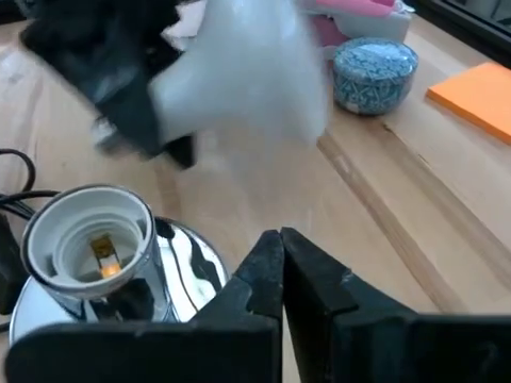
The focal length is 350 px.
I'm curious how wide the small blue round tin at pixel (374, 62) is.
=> 2 inches
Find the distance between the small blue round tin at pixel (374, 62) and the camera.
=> 10 inches
